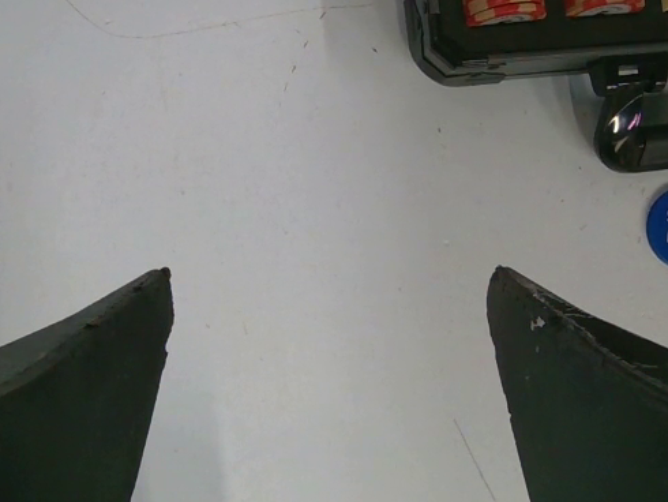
Whether the case handle seen at x=637, y=146 is to the gripper's right.
yes
how far do the fingers have to go forward to get to the case handle seen at x=637, y=146
I need it in inches. Round it.
6
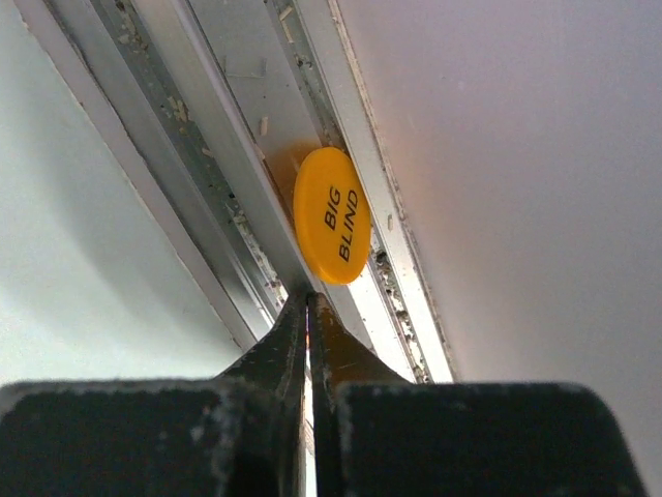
how far do the fingers have to go forward to get to the yellow button seen at x=332, y=209
I need it in inches. Round it.
1
